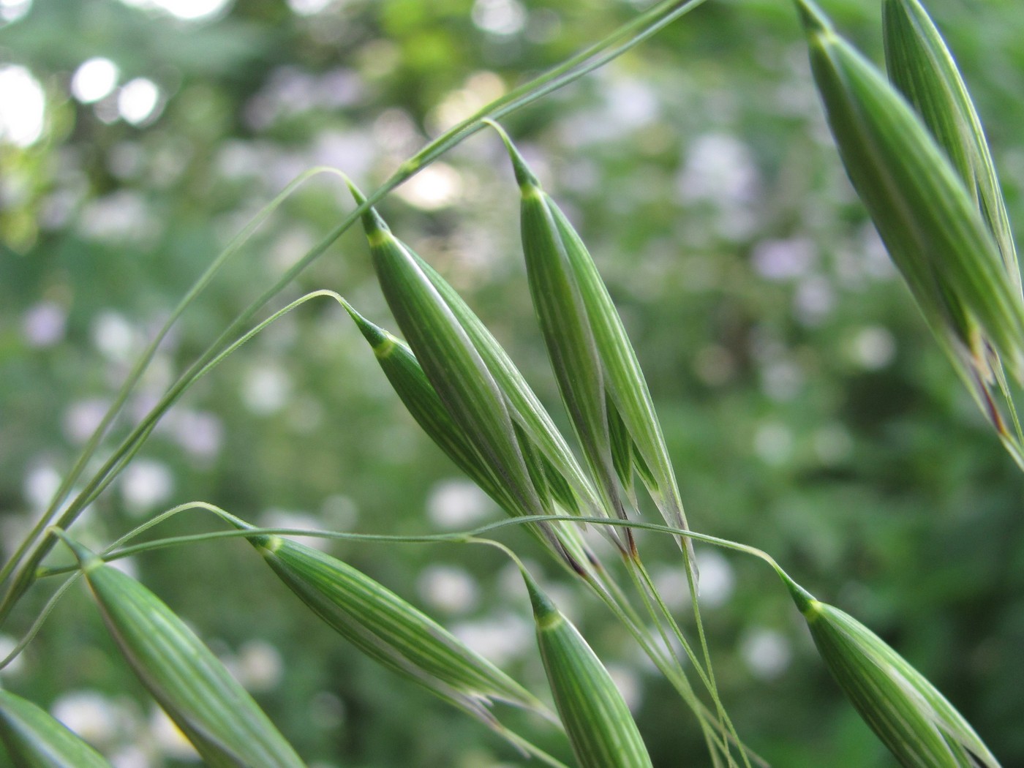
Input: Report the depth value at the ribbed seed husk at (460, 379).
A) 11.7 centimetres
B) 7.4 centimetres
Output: B
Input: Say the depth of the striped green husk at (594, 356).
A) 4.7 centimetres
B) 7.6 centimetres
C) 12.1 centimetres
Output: B
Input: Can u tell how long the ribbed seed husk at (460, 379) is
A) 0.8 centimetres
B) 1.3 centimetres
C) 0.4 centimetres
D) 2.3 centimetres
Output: D
